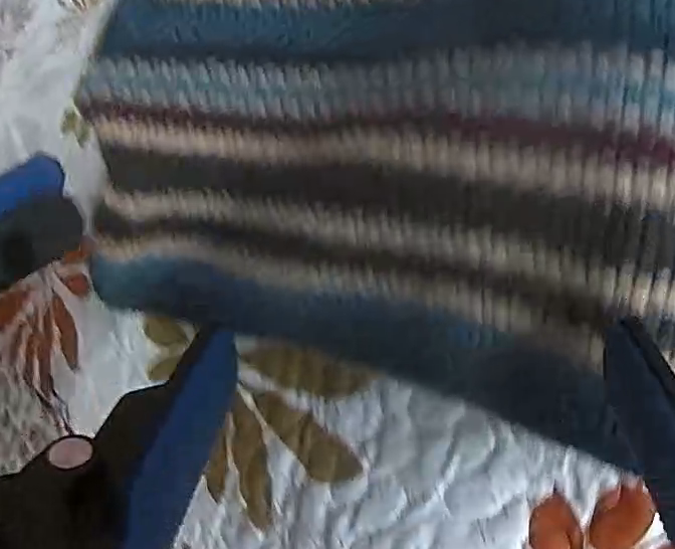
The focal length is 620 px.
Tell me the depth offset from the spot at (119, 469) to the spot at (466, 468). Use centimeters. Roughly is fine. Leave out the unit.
15

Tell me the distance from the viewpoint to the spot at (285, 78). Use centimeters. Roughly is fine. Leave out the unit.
23

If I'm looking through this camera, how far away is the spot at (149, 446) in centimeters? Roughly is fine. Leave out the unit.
9

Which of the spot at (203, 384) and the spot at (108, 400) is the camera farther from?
spot at (108, 400)

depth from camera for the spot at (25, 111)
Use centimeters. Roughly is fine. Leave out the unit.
52

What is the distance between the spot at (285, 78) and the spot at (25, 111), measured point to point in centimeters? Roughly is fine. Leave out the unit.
41

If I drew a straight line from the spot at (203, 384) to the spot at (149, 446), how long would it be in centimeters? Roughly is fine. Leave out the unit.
2

